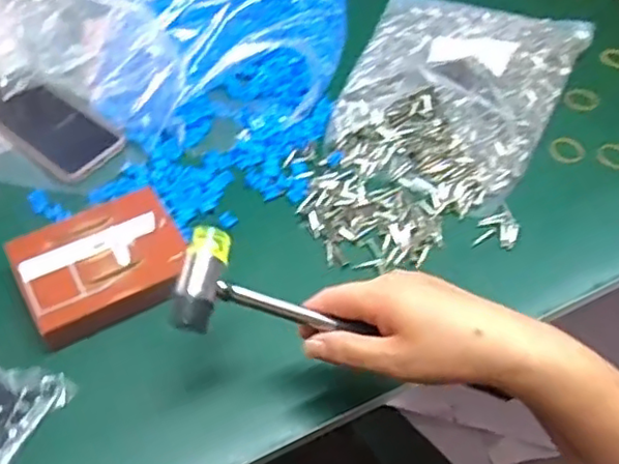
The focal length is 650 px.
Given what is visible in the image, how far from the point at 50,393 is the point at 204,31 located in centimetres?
40.2

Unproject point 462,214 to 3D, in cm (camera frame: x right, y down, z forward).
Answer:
(13.7, -1.5, 62.7)

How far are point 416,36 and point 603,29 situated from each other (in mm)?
310

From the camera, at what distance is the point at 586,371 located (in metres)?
0.405

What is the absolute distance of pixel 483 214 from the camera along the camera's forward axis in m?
0.637

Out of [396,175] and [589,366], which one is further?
[396,175]

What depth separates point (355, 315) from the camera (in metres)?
0.441

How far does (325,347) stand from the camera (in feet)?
1.463

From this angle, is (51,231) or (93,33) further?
(93,33)

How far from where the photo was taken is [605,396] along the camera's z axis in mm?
403

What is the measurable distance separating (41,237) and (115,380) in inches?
5.72

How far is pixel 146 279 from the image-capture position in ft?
1.715

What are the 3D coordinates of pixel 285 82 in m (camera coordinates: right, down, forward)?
(-0.029, -0.162, 0.724)

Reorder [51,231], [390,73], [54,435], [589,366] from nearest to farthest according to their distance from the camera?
[589,366], [54,435], [51,231], [390,73]

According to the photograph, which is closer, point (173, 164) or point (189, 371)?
point (189, 371)

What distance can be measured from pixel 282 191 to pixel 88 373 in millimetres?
252

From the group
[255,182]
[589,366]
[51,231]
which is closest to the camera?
[589,366]

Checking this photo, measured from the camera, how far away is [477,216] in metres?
0.627

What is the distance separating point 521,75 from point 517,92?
0.023 m

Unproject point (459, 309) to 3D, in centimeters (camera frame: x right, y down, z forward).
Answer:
(9.1, 4.9, 42.1)

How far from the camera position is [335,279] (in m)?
0.579

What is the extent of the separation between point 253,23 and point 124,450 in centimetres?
50.5

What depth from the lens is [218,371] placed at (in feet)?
1.625
